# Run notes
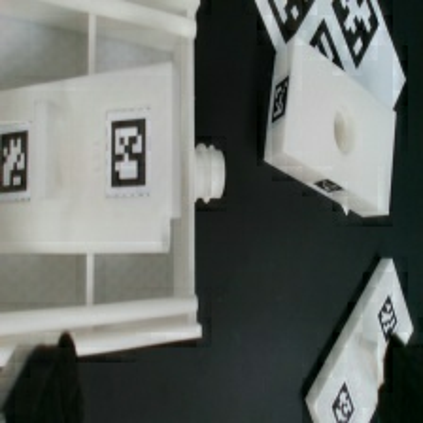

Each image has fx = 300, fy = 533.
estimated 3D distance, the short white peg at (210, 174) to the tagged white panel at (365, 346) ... 7.4 inches.
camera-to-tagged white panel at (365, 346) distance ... 11.2 inches.
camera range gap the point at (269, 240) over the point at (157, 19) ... 3.3 inches.
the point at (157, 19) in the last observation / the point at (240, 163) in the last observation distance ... 4.1 inches.
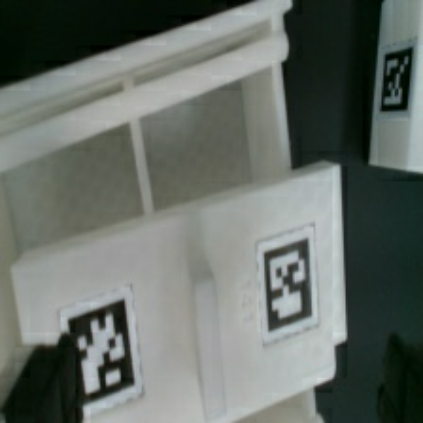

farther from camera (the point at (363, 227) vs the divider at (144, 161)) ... The point at (363, 227).
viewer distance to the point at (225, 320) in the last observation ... 4.8 inches.
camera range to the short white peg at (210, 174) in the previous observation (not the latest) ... 8.2 inches.
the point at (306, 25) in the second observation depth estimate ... 7.1 inches.
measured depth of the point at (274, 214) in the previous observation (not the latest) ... 10.8 inches.
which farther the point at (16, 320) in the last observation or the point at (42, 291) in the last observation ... The point at (16, 320) in the last observation.
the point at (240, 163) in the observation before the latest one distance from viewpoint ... 10.3 inches.
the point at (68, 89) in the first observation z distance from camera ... 6.4 inches.
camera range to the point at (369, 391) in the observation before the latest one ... 11.6 inches.
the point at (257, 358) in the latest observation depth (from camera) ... 4.9 inches.
